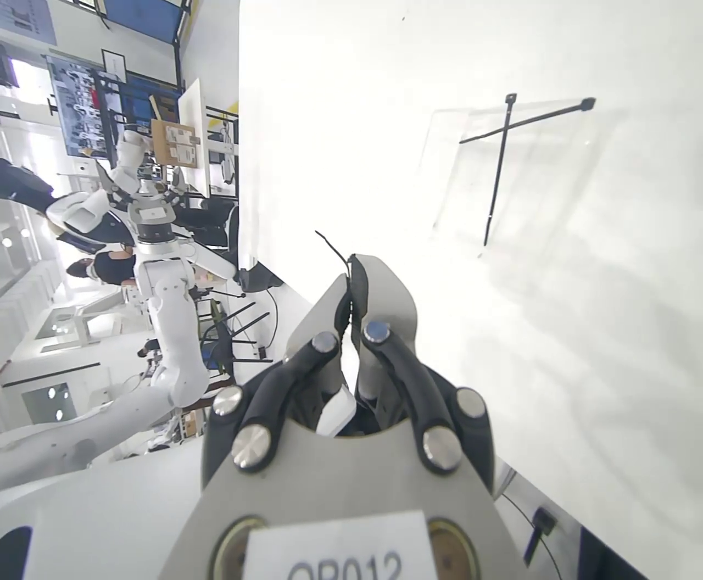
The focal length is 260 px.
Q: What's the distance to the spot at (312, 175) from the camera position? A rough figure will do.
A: 395 mm.
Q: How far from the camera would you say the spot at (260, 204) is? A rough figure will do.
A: 576 mm.
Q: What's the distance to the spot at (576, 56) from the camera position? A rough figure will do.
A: 151 mm.
